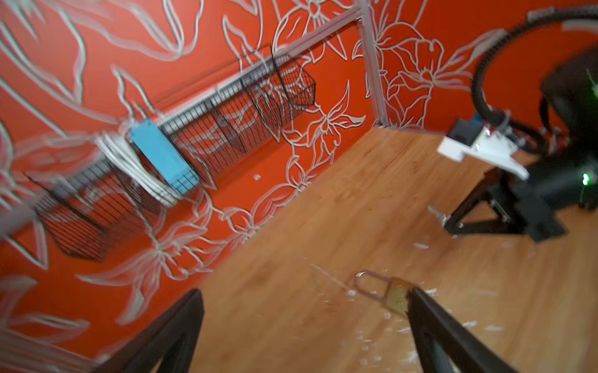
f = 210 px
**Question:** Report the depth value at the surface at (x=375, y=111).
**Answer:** It's about 90.8cm away.

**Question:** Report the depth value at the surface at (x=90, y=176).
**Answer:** It's about 44.4cm away.

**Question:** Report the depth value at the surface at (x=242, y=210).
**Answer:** It's about 68.3cm away.

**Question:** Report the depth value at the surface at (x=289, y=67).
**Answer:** It's about 64.2cm away.

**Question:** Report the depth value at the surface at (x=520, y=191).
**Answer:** It's about 22.2cm away.

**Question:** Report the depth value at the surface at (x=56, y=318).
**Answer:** It's about 48.9cm away.

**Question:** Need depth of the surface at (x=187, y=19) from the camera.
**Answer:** Roughly 47.3cm.

